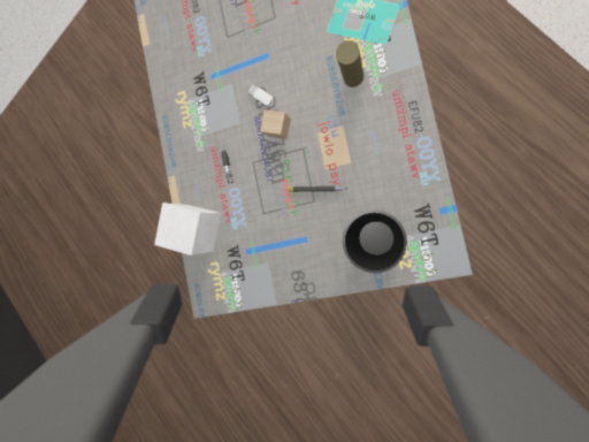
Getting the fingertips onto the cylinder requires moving 7 centimeters right, 4 centimeters up and 35 centimeters forward.
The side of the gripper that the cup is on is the right.
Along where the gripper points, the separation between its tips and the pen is 35 centimeters.
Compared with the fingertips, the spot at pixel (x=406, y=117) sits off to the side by 15 centimeters right.
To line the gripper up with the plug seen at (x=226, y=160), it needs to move 10 centimeters left.
